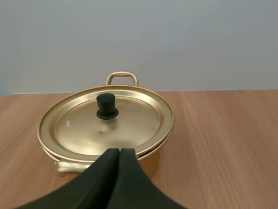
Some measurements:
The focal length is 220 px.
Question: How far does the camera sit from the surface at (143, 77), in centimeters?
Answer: 48.8 cm

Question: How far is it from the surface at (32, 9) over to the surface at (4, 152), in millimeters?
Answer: 265 mm

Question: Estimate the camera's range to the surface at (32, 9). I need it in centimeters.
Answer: 42.4 cm

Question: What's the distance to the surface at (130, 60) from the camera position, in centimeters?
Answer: 47.0 cm

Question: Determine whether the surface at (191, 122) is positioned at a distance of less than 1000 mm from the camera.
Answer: Yes

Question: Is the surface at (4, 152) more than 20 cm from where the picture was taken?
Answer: Yes

